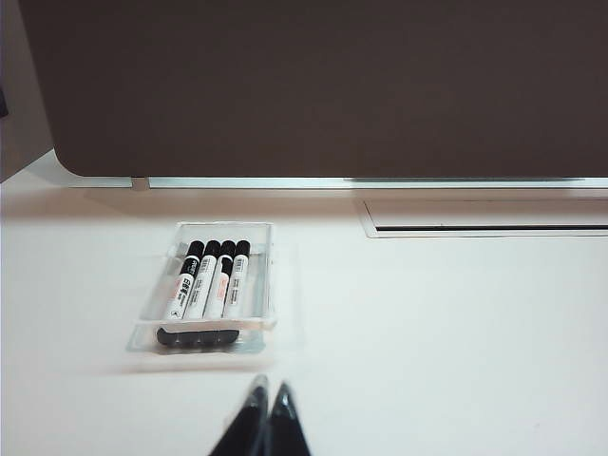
### I need the distance between the fingertips and the marker near (176, 306).
27.7 cm

### how far is the black cap near (243, 246) in front of gripper along the direction its pointing
31.6 cm

### Side offset from my fingertips to the black cap near (243, 246)?
Left by 6.5 cm

